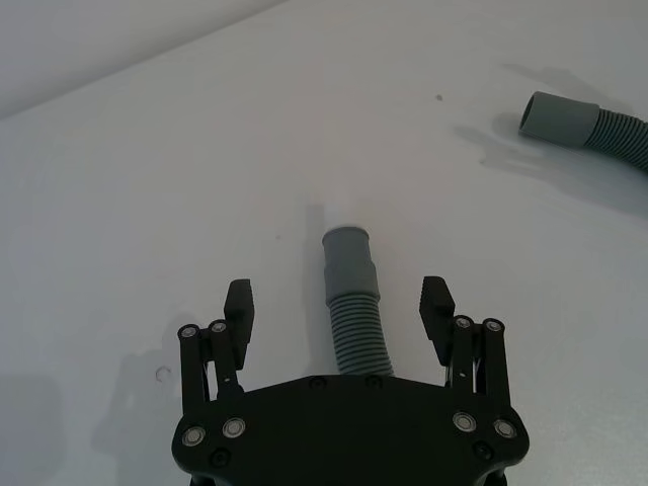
How far back from the lens is pixel (351, 422)?
Answer: 9.9 cm.
Please tell me the depth of pixel (352, 66) as seen from the camera.
Answer: 34.8 cm.
How do pixel (107, 24) and pixel (572, 350) compare, which is closer to the camera?
Answer: Pixel (572, 350).
At what distance from the camera does pixel (581, 383) appear?
Answer: 20.3 cm.
Pixel (351, 422) is how far from pixel (581, 383)?
Answer: 16.5 cm.
Find the distance between pixel (501, 48) and the camera.
Answer: 35.7 cm.
